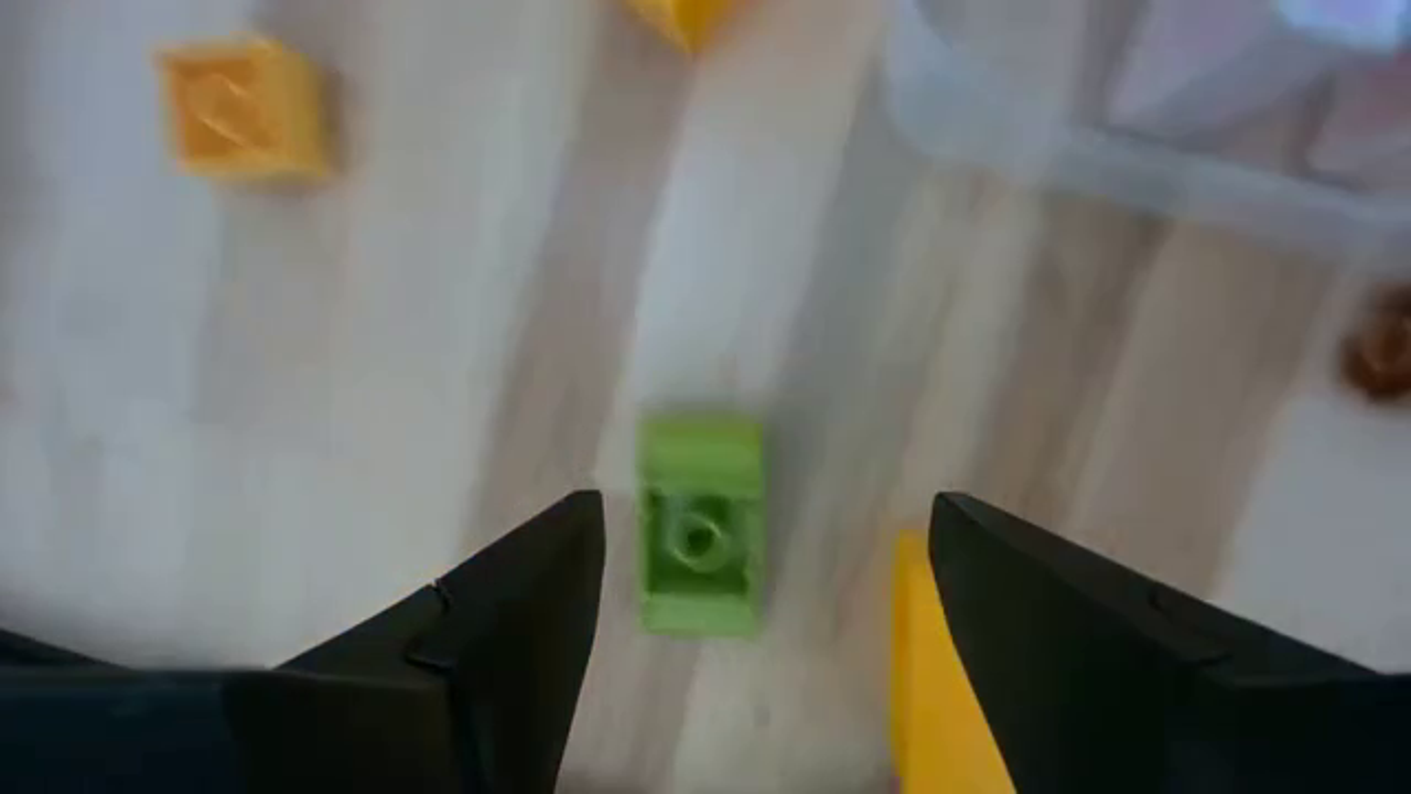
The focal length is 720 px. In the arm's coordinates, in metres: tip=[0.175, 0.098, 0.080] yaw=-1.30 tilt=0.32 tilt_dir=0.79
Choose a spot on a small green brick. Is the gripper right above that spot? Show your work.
Small green brick: pixel (699, 530)
Going straight down, the gripper lands at: (801, 448)
Error right in the image ≈ -0.026 m
Error up in the image ≈ -0.020 m
Image right, in the arm's axes = (cos(yaw), sin(yaw)) = (cos(-1.30), sin(-1.30)) = (0.267, -0.964)
Image up, in the arm's axes = (-sin(yaw), cos(yaw)) = (0.964, 0.267)
Move = error right × image right + error up × image up = -0.026 × (0.267, -0.964) + (-0.020) × (0.964, 0.267) = (-0.026, 0.020) m
Goal = tip + move = (0.175, 0.098) + (-0.026, 0.020) = (0.149, 0.118) m
Distance to move = √((-0.026)² + 0.020²) = 0.033 m
Lined up (within 0.02 m)? 0.033 ≥ 0.02, so no
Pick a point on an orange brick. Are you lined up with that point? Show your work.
Orange brick: pixel (243, 106)
Going straight down, the gripper lands at: (801, 448)
Error right in the image ≈ -0.144 m
Error up in the image ≈ 0.092 m
Image right, in the arm's axes = (cos(yaw), sin(yaw)) = (cos(-1.30), sin(-1.30)) = (0.267, -0.964)
Image up, in the arm's axes = (-sin(yaw), cos(yaw)) = (0.964, 0.267)
Move = error right × image right + error up × image up = -0.144 × (0.267, -0.964) + 0.092 × (0.964, 0.267) = (0.050, 0.163) m
Goal = tip + move = (0.175, 0.098) + (0.050, 0.163) = (0.225, 0.261) m
Distance to move = √(0.050² + 0.163²) = 0.170 m
Lined up (within 0.02 m)? 0.170 ≥ 0.02, so no
